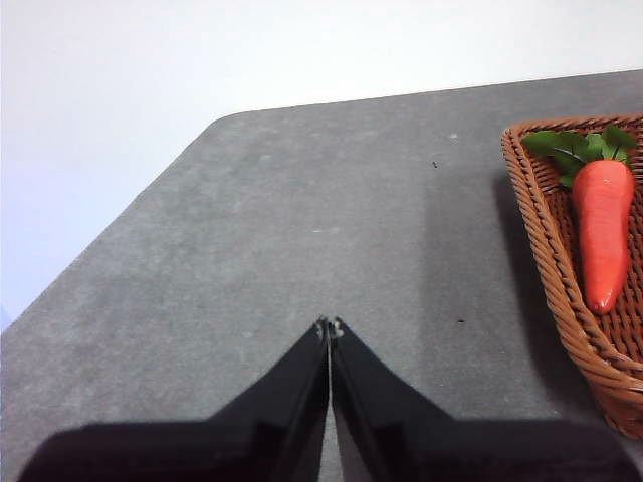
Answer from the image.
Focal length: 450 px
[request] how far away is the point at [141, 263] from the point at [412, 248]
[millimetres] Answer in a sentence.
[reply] The distance is about 239 mm.
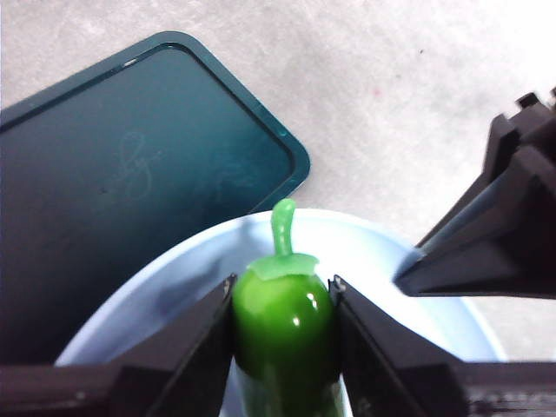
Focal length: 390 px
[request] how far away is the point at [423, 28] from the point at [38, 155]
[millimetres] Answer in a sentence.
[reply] The distance is about 390 mm.
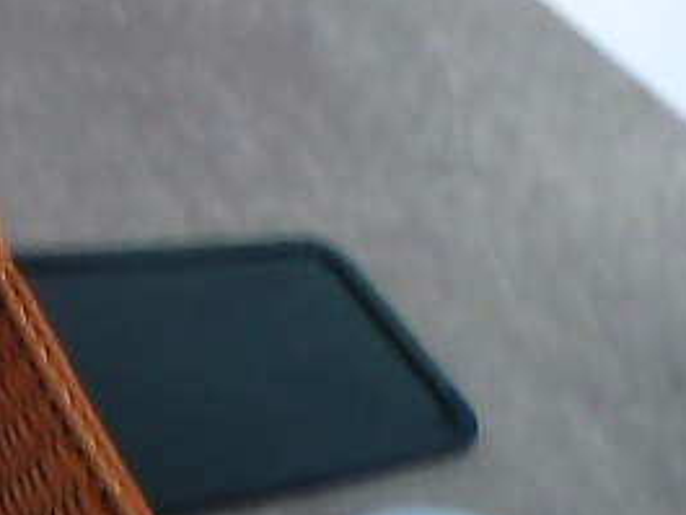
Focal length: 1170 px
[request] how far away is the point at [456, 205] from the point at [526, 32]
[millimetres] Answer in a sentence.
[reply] The distance is about 400 mm.
